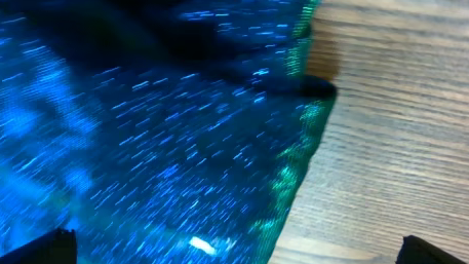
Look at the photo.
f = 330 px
Question: How far away is the blue cloth @ (109, 55) from the hand's fingertips, in centimeters?
Answer: 8.2

